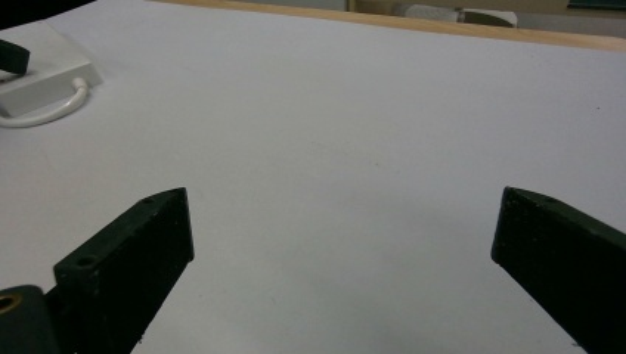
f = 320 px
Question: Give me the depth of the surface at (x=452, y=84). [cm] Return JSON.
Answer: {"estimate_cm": 27.9}

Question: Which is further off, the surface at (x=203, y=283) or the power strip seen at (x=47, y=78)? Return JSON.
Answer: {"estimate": "power strip seen at (x=47, y=78)"}

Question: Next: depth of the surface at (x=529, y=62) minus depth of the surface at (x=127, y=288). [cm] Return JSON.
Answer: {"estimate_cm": 23.1}

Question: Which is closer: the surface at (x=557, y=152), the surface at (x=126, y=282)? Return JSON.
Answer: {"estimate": "surface at (x=126, y=282)"}

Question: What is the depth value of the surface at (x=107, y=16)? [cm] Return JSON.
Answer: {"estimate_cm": 51.9}

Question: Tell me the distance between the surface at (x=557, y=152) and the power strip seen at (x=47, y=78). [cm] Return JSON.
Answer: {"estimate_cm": 43.2}

